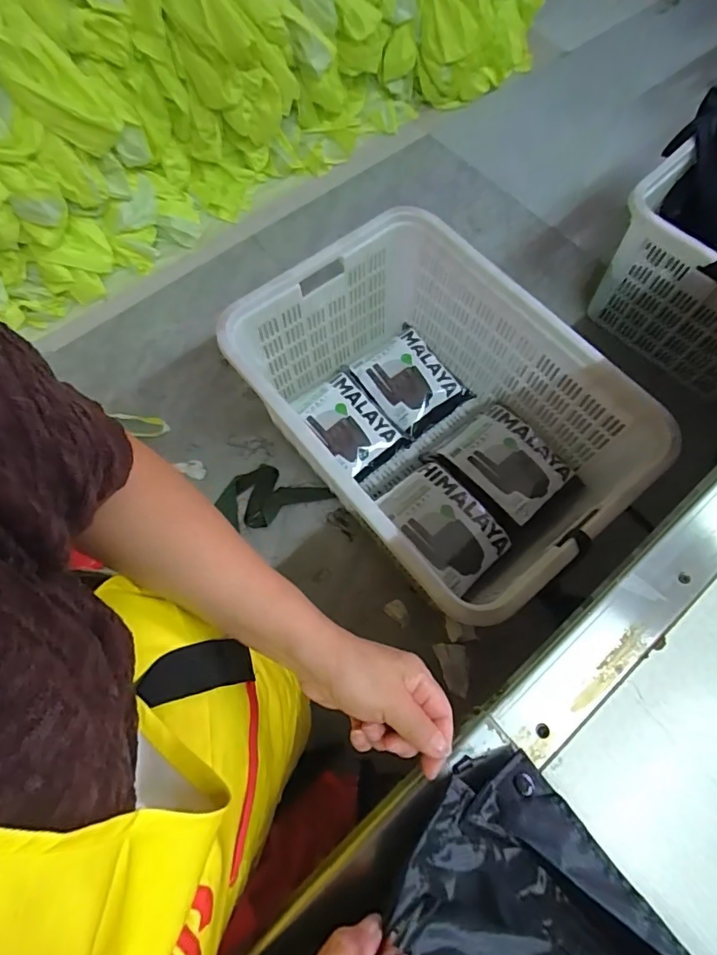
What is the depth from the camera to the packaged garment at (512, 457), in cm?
120.4
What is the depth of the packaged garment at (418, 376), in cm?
135.1
